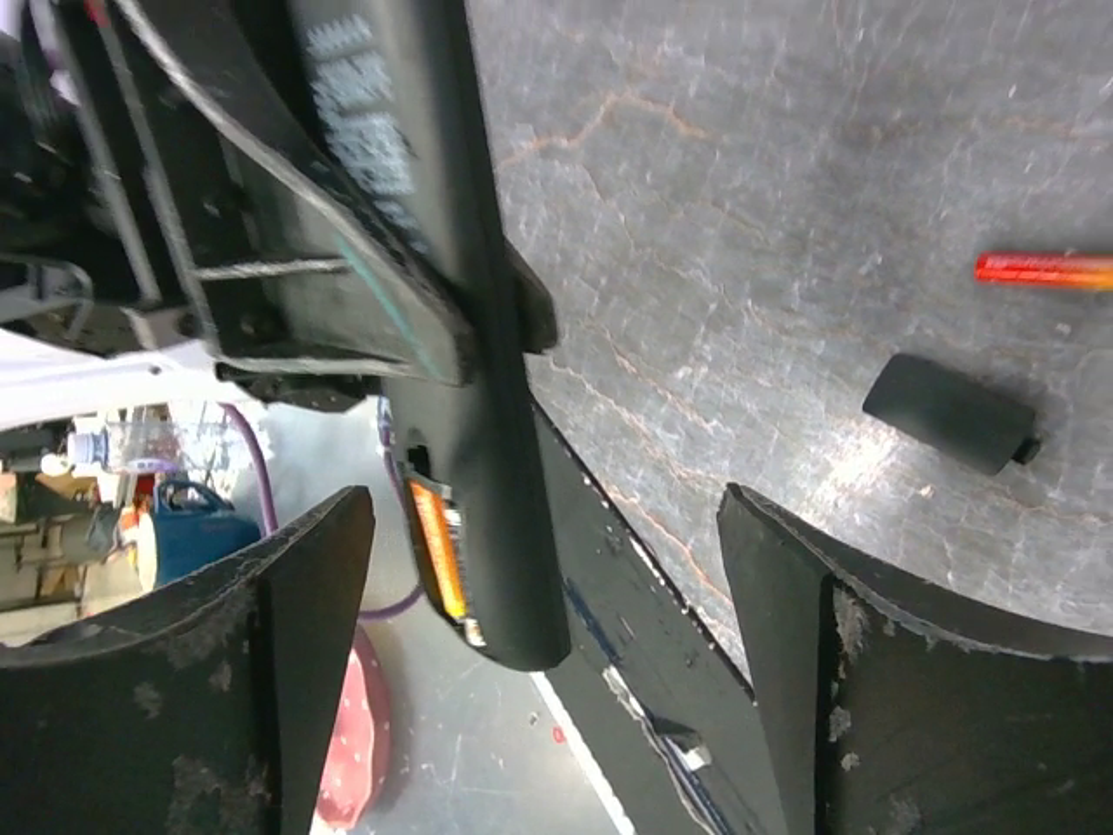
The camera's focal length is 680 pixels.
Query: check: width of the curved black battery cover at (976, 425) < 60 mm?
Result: Yep.
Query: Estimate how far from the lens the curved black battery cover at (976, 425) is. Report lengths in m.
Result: 0.240 m.
